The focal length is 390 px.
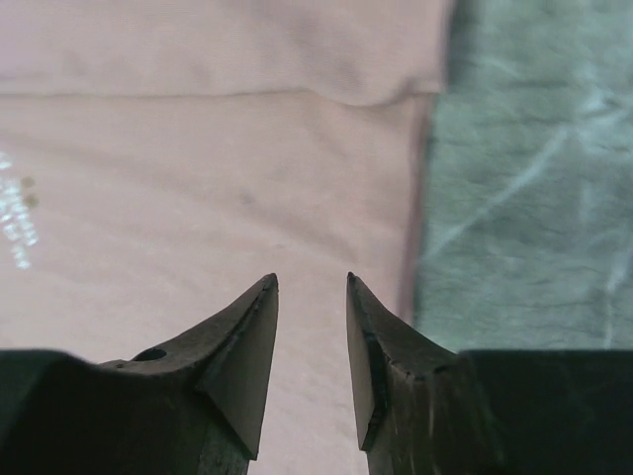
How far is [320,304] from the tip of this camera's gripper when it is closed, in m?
0.071

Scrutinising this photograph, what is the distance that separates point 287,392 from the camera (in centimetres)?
25.7

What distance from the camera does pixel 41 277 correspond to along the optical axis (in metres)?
0.315

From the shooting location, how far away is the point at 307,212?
19.7 centimetres

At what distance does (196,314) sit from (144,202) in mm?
80

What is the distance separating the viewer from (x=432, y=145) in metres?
0.164

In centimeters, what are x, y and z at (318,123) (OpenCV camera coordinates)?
(-0.2, -5.1, 17.7)

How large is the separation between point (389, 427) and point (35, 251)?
340 mm

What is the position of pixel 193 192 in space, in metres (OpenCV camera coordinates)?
(-0.074, -0.024, 0.220)

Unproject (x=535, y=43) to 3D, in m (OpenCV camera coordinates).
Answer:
(0.075, -0.068, 0.137)

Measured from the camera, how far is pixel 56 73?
222 millimetres

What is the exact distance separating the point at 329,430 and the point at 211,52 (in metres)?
0.235

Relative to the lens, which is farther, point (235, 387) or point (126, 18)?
point (126, 18)

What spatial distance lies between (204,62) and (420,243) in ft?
0.440

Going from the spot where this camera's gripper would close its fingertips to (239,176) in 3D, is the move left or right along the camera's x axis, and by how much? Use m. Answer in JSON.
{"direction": "left", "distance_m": 0.039}

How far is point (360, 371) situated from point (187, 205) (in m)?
0.162

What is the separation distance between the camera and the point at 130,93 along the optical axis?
0.683 feet

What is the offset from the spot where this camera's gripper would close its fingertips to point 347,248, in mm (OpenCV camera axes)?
(17, -12, 49)

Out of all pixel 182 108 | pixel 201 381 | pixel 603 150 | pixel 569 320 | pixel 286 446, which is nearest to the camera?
pixel 201 381

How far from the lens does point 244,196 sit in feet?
0.681

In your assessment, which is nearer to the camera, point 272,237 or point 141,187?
point 272,237

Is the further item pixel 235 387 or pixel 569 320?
pixel 569 320

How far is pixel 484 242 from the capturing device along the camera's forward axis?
0.172 m

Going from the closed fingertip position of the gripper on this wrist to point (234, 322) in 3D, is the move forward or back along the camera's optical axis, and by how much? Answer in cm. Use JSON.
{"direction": "back", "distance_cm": 5.2}

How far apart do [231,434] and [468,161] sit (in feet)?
0.437

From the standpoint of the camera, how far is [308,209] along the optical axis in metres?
0.196

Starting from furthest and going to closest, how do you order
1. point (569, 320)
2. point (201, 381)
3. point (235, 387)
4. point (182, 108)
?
point (182, 108)
point (569, 320)
point (235, 387)
point (201, 381)
